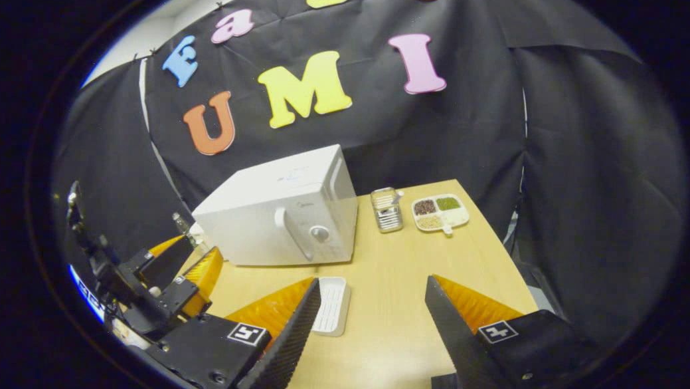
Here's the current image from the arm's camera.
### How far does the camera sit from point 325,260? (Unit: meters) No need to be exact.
About 0.53 m from the camera.

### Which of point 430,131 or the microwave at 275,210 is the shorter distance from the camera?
The microwave at 275,210 sits closer.

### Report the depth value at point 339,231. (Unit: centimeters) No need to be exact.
About 48 cm.

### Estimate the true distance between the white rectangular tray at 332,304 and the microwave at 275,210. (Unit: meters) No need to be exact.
0.27 m

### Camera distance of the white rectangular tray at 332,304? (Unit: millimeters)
The white rectangular tray at 332,304 sits about 418 mm away.

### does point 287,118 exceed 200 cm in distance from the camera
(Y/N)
N

